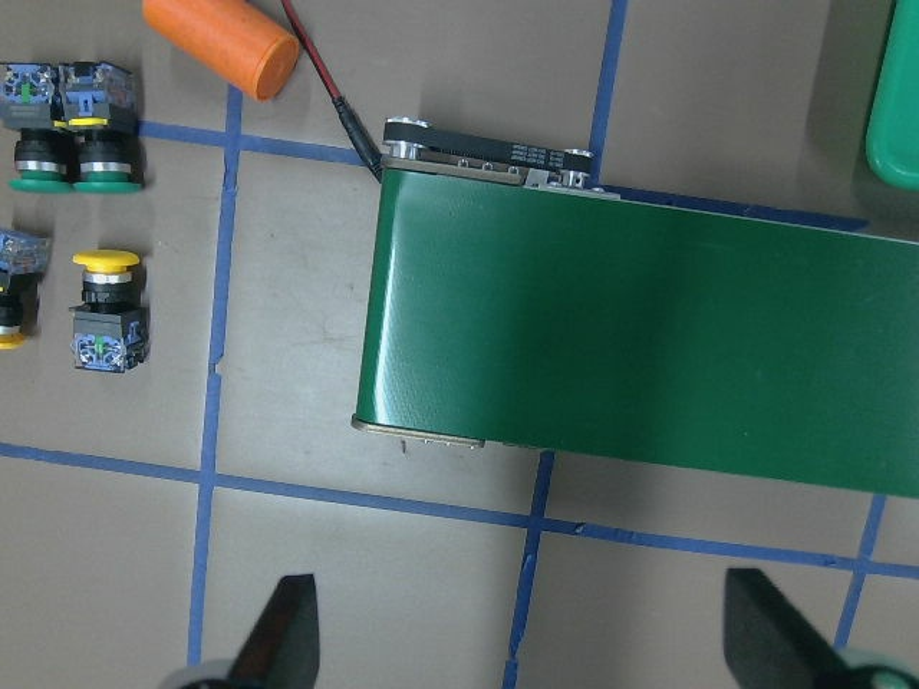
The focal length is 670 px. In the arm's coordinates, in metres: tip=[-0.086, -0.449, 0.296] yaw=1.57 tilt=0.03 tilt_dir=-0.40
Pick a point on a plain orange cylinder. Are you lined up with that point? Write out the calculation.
Plain orange cylinder: at (224, 35)
Spot straight below the gripper: (492, 388)
Offset right in the picture ≈ -0.152 m
Offset up in the picture ≈ 0.208 m
Picture right, in the arm's axes = (cos(yaw), sin(yaw)) = (cos(1.57), sin(1.57)) = (0.001, 1.000)
Picture up, in the arm's axes = (-sin(yaw), cos(yaw)) = (-1.000, 0.001)
Move = offset right * picture right + offset up * picture up = -0.152 * (0.001, 1.000) + 0.208 * (-1.000, 0.001) = (-0.208, -0.152) m
New position = tip + move = (-0.086, -0.449) + (-0.208, -0.152) = (-0.294, -0.601) m
Length of the move = sqrt((-0.208)^2 + (-0.152)^2) = 0.258 m
Lined up (within 0.02 m)? 0.258 >= 0.02, so no
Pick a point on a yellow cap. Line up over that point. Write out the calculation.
Yellow cap: at (109, 261)
Spot straight below the gripper: (492, 388)
Offset right in the picture ≈ -0.244 m
Offset up in the picture ≈ 0.078 m
Picture right, in the arm's axes = (cos(yaw), sin(yaw)) = (cos(1.57), sin(1.57)) = (0.001, 1.000)
Picture up, in the arm's axes = (-sin(yaw), cos(yaw)) = (-1.000, 0.001)
Move = offset right * picture right + offset up * picture up = -0.244 * (0.001, 1.000) + 0.078 * (-1.000, 0.001) = (-0.078, -0.244) m
New position = tip + move = (-0.086, -0.449) + (-0.078, -0.244) = (-0.164, -0.693) m
Length of the move = sqrt((-0.078)^2 + (-0.244)^2) = 0.256 m
Already lined up (within 0.02 m)? 0.256 >= 0.02, so no
